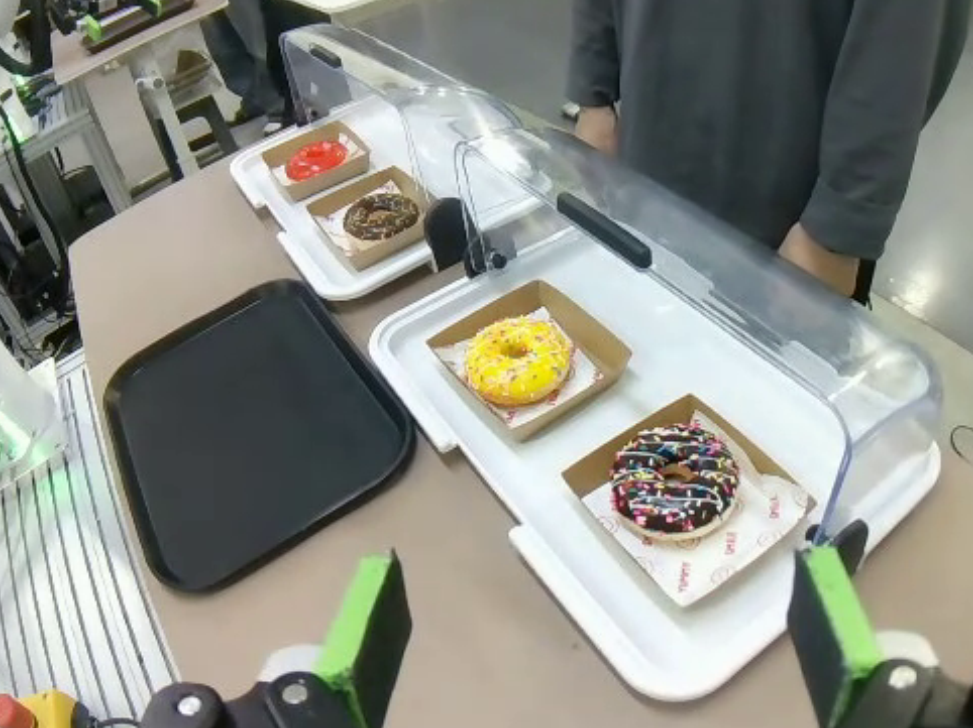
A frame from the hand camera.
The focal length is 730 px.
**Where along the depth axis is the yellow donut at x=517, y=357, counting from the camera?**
625 millimetres.

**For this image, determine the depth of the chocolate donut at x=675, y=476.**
506 millimetres.

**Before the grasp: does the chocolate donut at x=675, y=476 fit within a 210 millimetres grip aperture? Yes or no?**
Yes.

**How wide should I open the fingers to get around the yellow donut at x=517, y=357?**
90 millimetres.

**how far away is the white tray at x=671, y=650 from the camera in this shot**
446 millimetres.

